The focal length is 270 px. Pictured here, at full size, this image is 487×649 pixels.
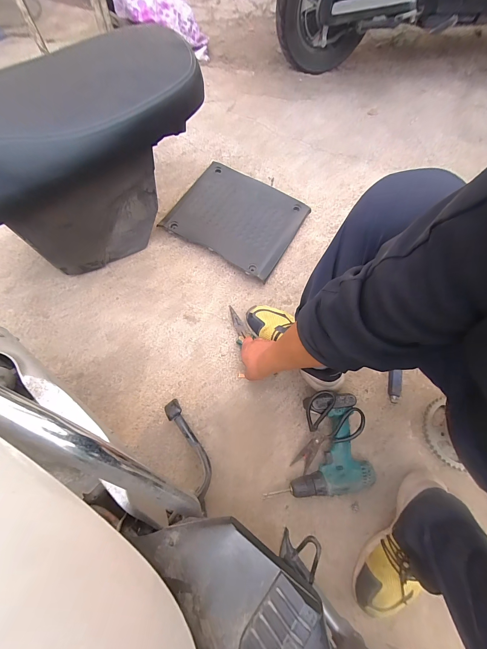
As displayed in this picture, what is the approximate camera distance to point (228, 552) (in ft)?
0.831

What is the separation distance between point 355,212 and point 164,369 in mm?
523

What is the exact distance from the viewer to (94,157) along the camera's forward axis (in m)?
0.496

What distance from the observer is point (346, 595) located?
0.523 metres

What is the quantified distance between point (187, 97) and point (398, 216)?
49.9 centimetres

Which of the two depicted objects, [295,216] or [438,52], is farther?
[438,52]

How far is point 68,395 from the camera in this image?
0.333 meters

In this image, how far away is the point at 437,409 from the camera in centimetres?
66.0

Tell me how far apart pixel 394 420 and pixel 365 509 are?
20.7 cm

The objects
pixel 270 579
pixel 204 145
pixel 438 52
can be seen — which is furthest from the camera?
pixel 438 52

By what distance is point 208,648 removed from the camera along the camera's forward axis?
0.702 ft

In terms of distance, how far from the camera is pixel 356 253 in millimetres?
360

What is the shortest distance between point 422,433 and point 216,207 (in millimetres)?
794

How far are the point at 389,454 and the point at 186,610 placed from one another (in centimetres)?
55.5

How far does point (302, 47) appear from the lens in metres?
1.233

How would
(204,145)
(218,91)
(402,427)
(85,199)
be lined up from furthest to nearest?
(218,91)
(204,145)
(402,427)
(85,199)

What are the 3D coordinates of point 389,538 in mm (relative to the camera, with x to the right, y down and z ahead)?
(281, 411, 517)

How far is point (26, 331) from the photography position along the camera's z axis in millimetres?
697

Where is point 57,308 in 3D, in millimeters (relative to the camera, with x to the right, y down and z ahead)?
(-497, -43, 716)

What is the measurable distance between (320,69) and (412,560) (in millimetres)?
1683

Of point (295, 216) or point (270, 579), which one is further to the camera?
point (295, 216)

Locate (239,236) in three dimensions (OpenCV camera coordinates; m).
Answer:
(-0.012, -0.248, 0.755)

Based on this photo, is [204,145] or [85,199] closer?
[85,199]
